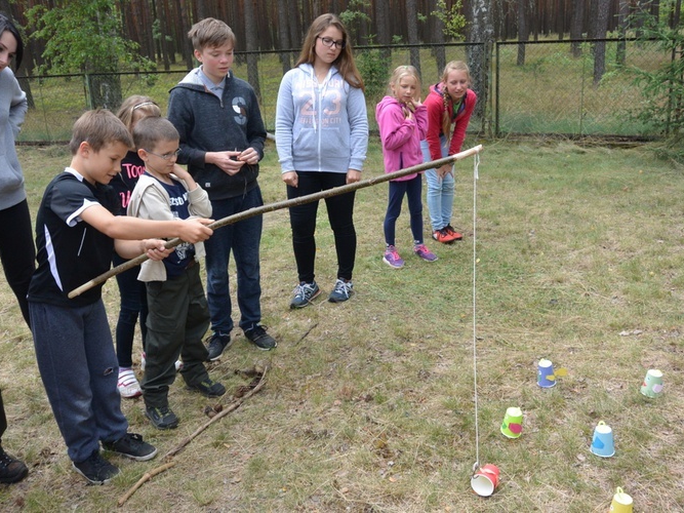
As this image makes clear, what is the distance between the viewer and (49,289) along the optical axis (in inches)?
102

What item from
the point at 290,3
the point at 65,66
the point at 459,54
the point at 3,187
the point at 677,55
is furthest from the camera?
the point at 290,3

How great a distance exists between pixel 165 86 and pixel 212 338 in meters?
13.7

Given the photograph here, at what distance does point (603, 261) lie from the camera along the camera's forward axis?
5.19 metres

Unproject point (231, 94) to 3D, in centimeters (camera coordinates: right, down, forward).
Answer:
(-65, -96, 369)

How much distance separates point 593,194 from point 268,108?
7636 millimetres

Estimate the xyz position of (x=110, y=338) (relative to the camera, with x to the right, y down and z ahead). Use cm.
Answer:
(-107, 38, 288)

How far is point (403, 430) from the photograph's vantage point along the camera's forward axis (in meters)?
3.11

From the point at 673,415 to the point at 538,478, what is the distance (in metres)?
0.91

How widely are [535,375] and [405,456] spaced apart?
42.2 inches

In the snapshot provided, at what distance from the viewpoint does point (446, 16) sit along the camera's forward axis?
57.8 ft

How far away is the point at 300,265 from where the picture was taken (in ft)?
15.2

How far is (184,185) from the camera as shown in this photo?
318cm

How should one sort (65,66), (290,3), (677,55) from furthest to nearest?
(290,3) → (65,66) → (677,55)

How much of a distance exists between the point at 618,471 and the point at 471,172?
6461 mm

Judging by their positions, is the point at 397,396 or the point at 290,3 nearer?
the point at 397,396

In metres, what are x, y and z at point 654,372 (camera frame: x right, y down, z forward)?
(1.65, 0.61, 3.27)

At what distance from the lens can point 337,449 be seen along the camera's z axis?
301 centimetres

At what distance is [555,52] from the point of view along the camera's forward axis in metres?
12.3

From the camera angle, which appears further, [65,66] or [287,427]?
[65,66]

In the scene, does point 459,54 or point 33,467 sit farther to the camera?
point 459,54

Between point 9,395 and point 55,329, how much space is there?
1377mm

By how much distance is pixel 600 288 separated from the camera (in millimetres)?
4666
